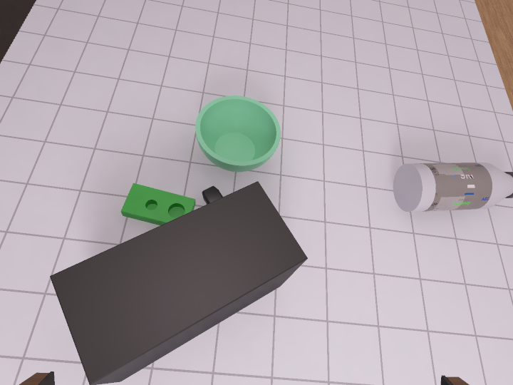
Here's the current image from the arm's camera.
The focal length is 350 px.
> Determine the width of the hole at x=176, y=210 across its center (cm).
1.6 centimeters
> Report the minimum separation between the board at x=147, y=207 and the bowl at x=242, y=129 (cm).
4.0 centimeters
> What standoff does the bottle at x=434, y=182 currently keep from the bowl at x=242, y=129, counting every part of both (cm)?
13.9 centimeters
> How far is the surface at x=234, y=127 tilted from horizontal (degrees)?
51 deg
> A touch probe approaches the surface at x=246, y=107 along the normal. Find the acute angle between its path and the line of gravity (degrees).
79 deg
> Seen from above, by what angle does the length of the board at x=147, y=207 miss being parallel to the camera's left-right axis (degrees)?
12 deg
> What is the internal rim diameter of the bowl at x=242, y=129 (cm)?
7.7 centimeters
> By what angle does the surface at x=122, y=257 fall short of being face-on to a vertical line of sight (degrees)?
0 deg
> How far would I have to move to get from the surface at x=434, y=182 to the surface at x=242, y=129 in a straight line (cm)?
20.9 centimeters
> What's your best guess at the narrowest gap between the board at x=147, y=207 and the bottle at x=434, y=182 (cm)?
22.3 centimeters
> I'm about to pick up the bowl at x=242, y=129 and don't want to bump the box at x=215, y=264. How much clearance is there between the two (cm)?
4.5 centimeters
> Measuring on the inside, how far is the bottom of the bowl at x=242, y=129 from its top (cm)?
3.7 centimeters
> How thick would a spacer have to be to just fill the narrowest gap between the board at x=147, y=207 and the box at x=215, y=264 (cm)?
2.0 centimeters
